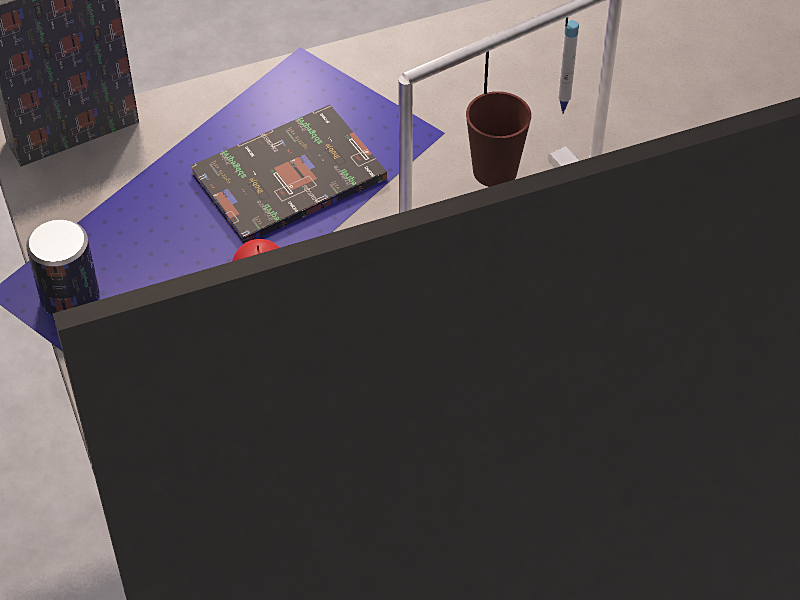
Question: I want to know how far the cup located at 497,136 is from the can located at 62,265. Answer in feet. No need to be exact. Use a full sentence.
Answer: The real-world distance between the cup located at 497,136 and the can located at 62,265 is approximately 2 ft.

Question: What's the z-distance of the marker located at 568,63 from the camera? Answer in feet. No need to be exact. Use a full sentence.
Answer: Measured from the camera, the marker located at 568,63 is 7 ft away.

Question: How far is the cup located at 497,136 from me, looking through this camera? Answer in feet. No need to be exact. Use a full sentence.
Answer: Judging by eye, the cup located at 497,136 is 6 ft from the camera.

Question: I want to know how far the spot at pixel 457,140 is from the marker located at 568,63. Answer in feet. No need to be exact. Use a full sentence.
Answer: In the real scene, the spot at pixel 457,140 and the marker located at 568,63 are separated by 1 ft, point to point.

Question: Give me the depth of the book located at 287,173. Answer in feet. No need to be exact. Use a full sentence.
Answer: The image puts the book located at 287,173 at a depth of 7 ft.

